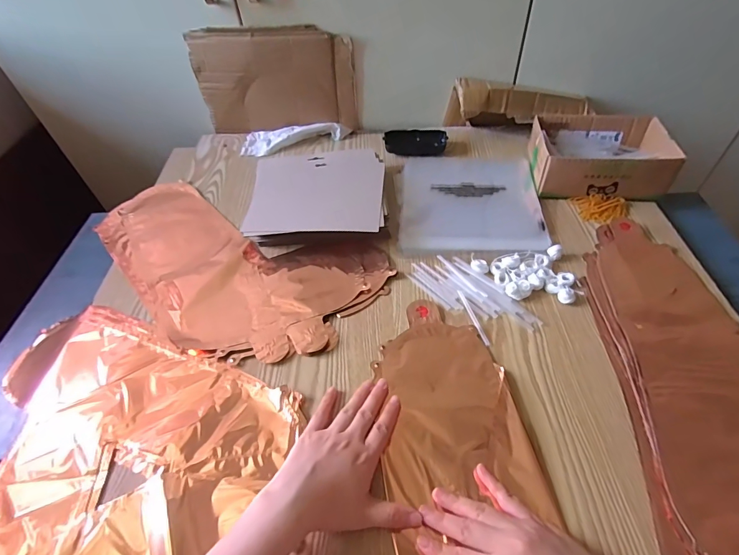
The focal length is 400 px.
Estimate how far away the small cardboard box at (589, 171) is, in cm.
62.1
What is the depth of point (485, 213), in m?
0.610
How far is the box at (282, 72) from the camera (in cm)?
70.4
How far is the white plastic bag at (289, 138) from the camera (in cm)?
73.9
